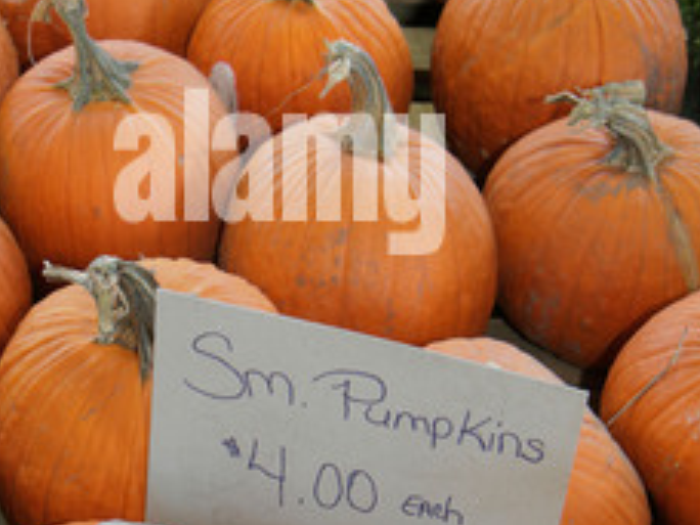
By my estimate, the white paper sign @ (357, 458) is 1.46 m from the camera.
